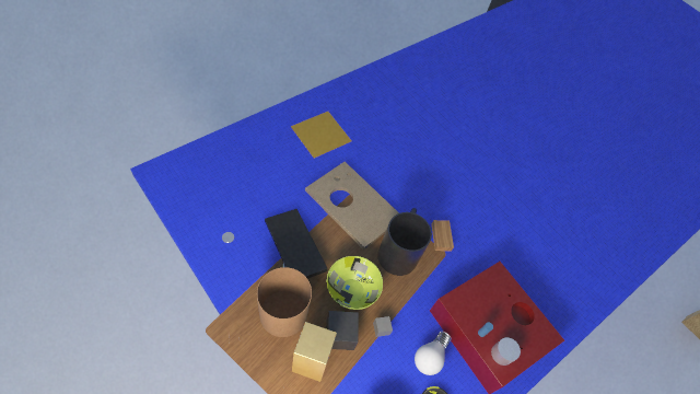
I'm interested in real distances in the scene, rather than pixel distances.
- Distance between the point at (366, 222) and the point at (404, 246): 9.4 cm
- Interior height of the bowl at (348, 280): 4.4 cm
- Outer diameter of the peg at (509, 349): 4.0 cm
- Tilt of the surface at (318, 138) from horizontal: 0°
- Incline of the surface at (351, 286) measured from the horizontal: 0°
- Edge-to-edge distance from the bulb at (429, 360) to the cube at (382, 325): 5.6 cm
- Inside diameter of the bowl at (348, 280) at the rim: 10.6 cm
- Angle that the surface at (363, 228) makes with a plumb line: 90°
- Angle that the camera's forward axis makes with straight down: 33°
